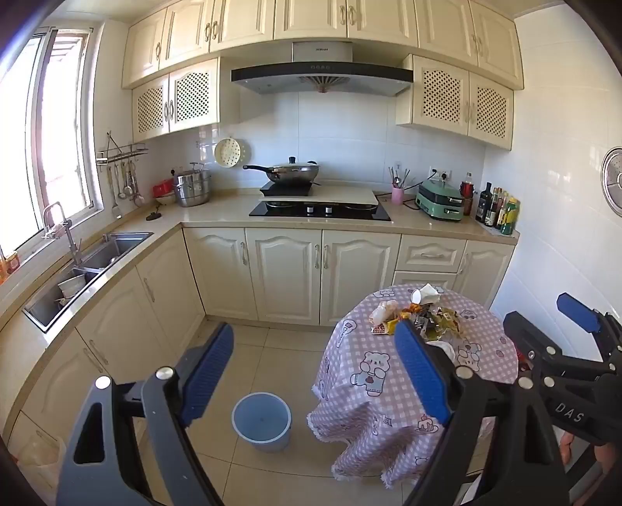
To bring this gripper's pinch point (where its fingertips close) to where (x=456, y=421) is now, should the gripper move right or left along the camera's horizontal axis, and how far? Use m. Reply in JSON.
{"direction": "right", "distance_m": 0.048}

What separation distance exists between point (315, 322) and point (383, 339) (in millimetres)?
926

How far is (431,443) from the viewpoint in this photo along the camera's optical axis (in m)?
0.37

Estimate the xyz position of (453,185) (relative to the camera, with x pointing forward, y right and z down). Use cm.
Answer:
(150.3, 104.8, -55.1)

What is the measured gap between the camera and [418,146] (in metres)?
1.41

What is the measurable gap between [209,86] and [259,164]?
27.02 inches

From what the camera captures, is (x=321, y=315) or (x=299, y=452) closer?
(x=299, y=452)

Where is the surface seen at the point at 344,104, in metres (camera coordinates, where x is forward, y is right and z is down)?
(1.337, 0.209, -1.025)

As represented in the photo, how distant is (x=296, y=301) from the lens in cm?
143.5

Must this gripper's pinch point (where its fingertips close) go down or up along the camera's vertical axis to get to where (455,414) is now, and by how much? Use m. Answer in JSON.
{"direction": "down", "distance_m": 0.018}

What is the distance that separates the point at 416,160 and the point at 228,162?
1.34 meters

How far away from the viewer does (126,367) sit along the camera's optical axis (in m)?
0.74

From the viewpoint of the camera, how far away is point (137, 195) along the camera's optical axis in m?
1.36

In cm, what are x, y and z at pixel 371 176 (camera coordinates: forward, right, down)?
(156.1, 40.6, -57.6)

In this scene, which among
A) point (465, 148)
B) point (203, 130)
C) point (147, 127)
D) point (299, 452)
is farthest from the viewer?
point (203, 130)

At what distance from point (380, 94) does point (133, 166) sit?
178.9 centimetres

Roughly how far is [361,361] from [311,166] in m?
1.10

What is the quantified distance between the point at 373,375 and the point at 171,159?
6.594 feet

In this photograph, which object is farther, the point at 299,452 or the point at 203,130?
the point at 203,130

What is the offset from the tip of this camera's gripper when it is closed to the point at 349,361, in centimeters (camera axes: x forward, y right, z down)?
(43.3, 9.2, 22.1)

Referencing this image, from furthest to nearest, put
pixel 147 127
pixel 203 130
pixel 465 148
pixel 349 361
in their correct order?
1. pixel 203 130
2. pixel 465 148
3. pixel 147 127
4. pixel 349 361

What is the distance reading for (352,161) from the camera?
4.997ft

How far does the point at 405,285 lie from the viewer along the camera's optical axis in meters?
0.83

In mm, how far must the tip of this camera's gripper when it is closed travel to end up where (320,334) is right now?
1511

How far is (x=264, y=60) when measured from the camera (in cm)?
103.8

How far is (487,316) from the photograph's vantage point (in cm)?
65.9
